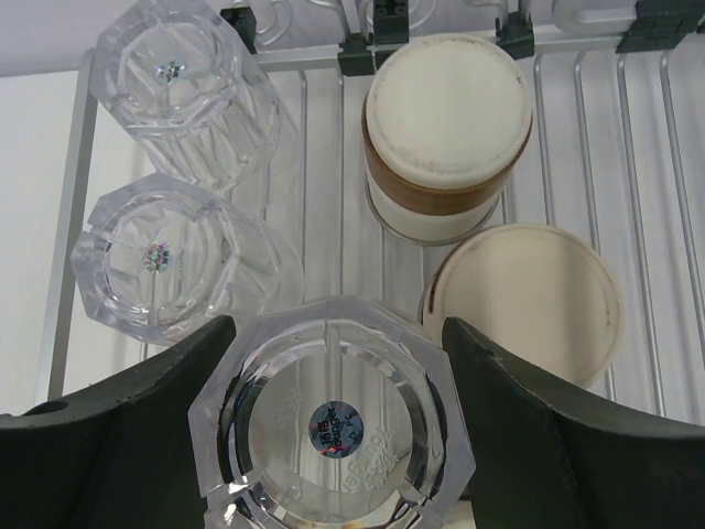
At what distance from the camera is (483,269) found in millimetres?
154

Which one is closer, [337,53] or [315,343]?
[315,343]

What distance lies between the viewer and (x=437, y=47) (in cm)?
17.2

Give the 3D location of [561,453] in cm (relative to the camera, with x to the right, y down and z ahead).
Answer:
(3.2, 2.9, 6.6)

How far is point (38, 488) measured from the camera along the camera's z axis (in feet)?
0.188

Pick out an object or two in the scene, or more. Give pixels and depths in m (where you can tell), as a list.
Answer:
- clear cup (336, 424)
- dish rack (650, 165): 0.279 m

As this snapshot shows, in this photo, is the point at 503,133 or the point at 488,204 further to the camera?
the point at 488,204

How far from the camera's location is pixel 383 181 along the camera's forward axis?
189 mm

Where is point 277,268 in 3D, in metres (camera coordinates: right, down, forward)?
(-0.037, 0.000, 0.210)

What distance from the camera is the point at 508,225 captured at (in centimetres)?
15.9

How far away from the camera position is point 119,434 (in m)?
0.075

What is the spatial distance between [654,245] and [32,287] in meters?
0.433

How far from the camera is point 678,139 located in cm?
27.8

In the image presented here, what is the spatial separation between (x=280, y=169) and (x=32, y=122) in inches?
8.46

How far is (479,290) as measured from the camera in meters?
0.152

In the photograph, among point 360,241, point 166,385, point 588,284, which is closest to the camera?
point 166,385

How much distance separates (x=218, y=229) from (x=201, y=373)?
0.230 ft

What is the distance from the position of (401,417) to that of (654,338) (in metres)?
0.225
